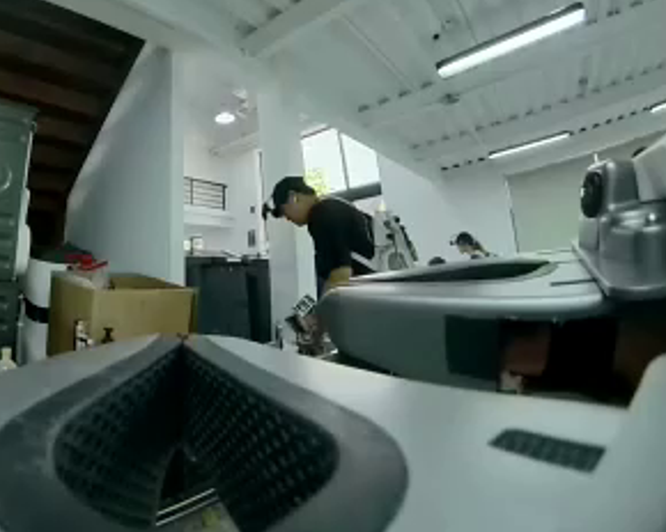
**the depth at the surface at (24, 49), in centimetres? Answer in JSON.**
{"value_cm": 119}

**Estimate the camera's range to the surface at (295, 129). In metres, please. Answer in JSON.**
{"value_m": 2.46}

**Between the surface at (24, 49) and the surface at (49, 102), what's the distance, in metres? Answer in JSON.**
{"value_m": 0.41}

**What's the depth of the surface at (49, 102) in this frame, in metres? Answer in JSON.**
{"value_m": 1.54}

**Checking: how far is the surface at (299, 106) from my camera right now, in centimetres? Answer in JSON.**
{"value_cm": 264}

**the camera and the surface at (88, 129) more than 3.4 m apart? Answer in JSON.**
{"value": false}

